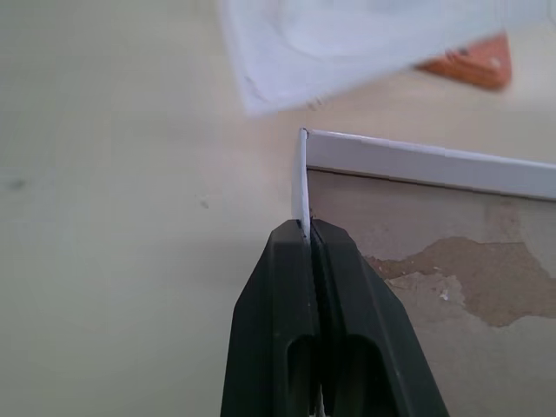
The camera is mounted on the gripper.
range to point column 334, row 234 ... 0.081 m
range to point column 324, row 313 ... 0.062 m
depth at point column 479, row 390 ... 0.098 m
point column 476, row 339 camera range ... 0.104 m
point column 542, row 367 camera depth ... 0.104 m
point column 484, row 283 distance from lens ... 0.114 m
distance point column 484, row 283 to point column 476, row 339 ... 0.020 m
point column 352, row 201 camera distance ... 0.117 m
